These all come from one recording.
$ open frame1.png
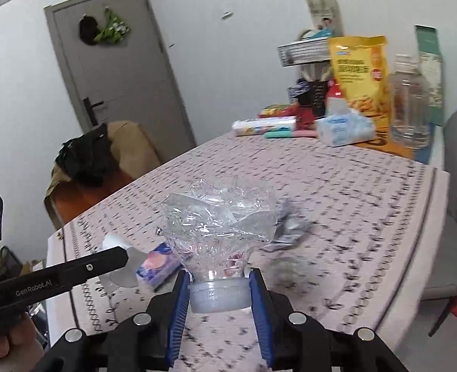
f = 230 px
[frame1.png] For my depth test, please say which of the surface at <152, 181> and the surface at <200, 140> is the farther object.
the surface at <200, 140>
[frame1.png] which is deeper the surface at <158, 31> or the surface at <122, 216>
the surface at <158, 31>
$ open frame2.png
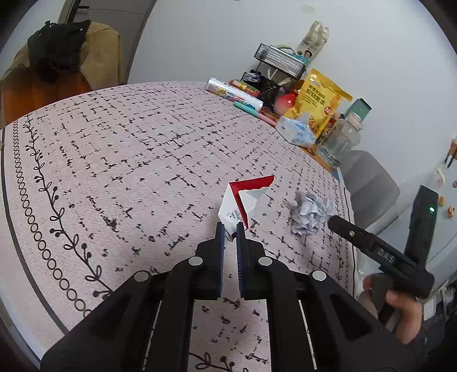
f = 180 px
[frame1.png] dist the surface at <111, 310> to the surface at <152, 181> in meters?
0.402 m
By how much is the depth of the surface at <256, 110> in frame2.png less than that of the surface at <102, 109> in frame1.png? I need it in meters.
1.002 m
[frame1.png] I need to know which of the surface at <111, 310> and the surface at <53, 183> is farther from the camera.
the surface at <53, 183>
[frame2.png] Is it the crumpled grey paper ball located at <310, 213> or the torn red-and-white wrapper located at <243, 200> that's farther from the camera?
the crumpled grey paper ball
